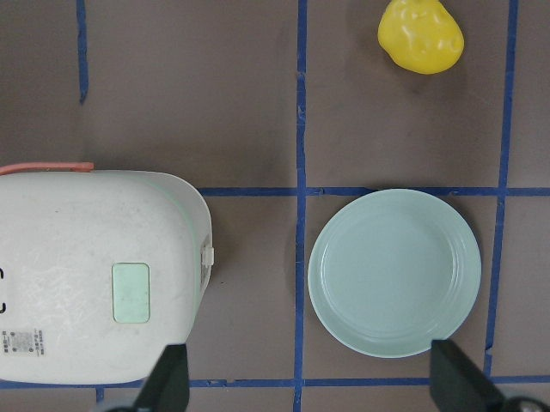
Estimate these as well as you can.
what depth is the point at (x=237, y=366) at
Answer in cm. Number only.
48.8

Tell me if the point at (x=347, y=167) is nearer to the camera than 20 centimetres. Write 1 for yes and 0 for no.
0

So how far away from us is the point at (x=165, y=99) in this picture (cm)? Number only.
44.5

